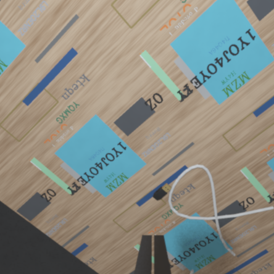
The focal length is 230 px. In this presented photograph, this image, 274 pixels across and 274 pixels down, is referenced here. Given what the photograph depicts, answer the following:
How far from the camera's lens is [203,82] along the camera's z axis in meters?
0.345

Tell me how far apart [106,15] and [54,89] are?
5.23 inches

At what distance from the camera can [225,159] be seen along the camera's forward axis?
38.9 centimetres

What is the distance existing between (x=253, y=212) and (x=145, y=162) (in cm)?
22.0

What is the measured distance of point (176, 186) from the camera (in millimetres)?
413

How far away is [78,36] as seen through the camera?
0.334 m

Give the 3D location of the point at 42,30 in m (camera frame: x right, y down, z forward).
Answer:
(-0.131, -0.148, 0.334)

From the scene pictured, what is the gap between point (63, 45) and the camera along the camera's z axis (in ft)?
1.112

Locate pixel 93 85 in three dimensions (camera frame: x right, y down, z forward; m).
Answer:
(-0.064, -0.078, 0.357)

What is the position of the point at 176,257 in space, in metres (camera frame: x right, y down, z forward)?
(0.079, 0.242, 0.472)

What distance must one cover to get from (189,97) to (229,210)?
22.6 centimetres

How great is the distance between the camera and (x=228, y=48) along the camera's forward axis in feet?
1.070

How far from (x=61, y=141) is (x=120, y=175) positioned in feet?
0.375

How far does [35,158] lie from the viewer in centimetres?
40.7

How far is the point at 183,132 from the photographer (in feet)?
1.234

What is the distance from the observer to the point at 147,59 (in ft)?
1.111
